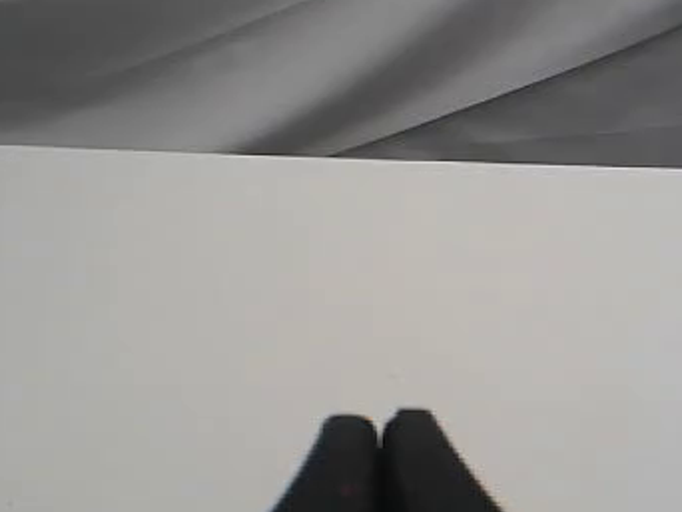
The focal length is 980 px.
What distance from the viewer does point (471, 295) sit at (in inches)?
21.34

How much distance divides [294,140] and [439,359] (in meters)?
0.77

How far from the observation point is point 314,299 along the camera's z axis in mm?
550

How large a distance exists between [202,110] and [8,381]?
763 mm

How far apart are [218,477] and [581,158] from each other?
0.88 m

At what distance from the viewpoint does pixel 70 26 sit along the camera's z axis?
3.862 feet

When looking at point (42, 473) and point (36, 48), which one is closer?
point (42, 473)

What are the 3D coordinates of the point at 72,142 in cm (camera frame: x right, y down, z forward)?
(-34.3, -14.5, 127.1)

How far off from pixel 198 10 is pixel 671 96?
22.24 inches

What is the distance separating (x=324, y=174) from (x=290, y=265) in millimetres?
137

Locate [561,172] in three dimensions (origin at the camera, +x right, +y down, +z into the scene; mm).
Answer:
(153, -58, 677)

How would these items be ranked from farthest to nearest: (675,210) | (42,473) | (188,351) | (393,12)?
(393,12) → (675,210) → (188,351) → (42,473)

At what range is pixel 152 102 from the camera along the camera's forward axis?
1.23 meters

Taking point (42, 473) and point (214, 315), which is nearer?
point (42, 473)

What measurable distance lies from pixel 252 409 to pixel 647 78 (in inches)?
33.01

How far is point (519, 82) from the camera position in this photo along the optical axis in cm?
117.0

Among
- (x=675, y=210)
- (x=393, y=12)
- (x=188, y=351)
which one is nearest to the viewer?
(x=188, y=351)

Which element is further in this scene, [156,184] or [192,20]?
[192,20]

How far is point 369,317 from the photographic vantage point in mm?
529

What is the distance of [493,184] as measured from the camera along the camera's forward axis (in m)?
0.67

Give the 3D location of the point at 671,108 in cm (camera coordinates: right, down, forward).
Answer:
(39.3, -17.6, 116.2)

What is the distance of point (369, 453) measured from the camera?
0.341ft

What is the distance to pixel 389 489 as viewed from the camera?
9.8cm
